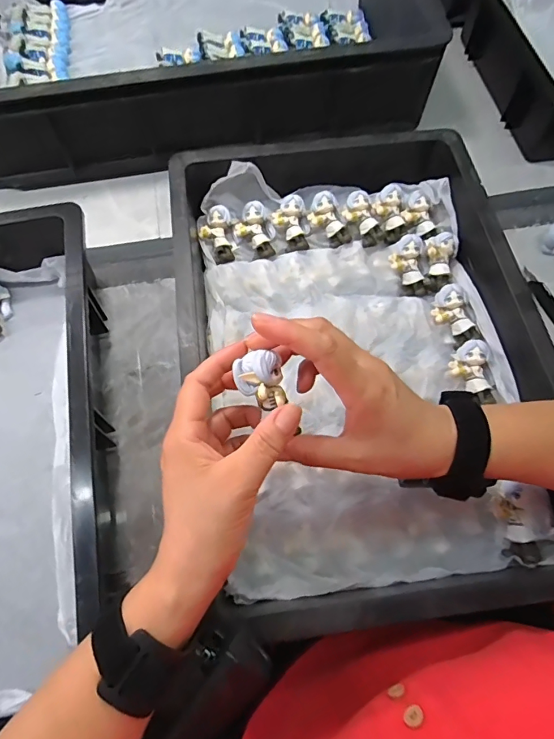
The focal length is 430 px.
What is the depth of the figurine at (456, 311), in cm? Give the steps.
Opposite edges: (441, 288), (464, 343)
Physical size ≈ 6.2 cm
Size in pixels = √((464 − 441)² + (343 − 288)²) = 60 px
Distance = focal length × physical size ÷ size in pixels = 430 × 6.2 ÷ 60 = 44.4 cm
